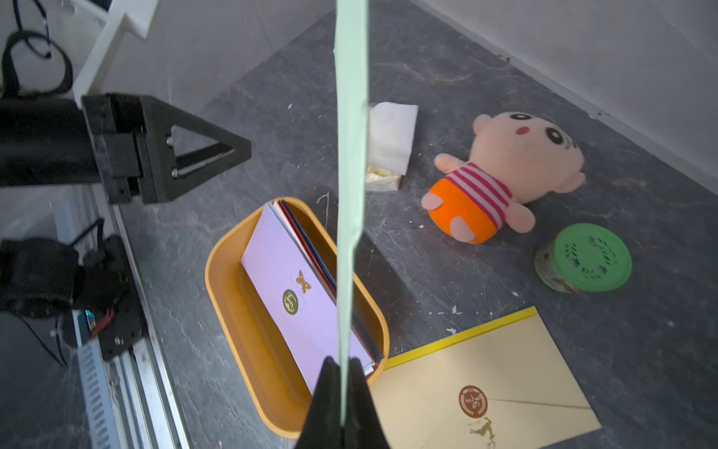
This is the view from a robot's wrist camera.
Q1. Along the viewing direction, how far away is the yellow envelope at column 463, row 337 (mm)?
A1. 311 millimetres.

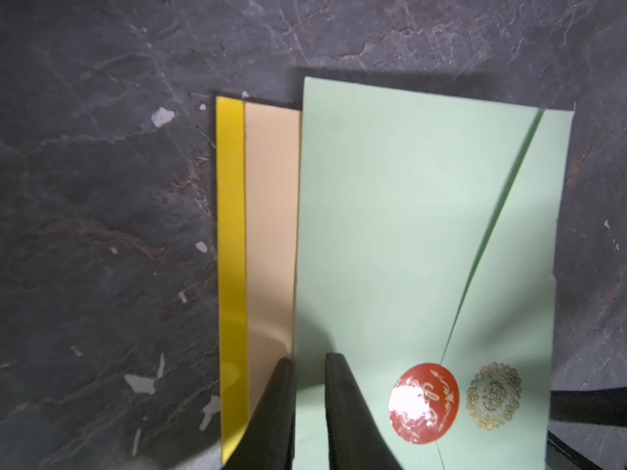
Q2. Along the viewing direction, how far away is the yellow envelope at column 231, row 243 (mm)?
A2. 85 millimetres.

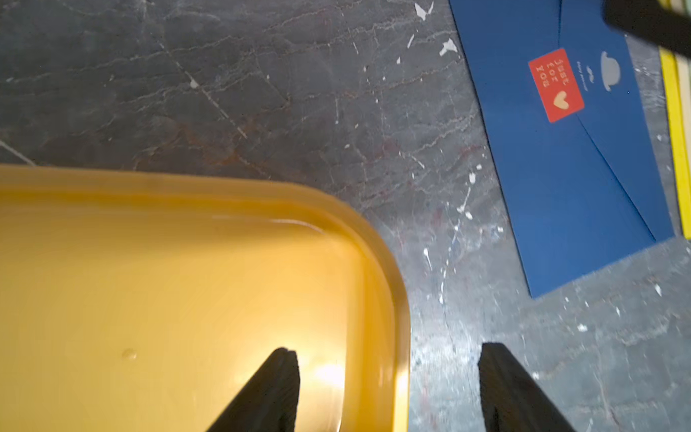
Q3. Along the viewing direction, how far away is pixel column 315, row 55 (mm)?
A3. 179 millimetres.

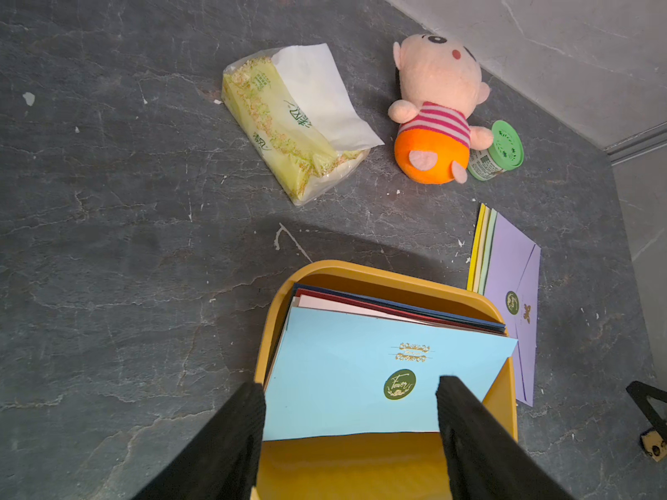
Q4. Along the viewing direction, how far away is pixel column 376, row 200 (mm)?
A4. 327 millimetres.

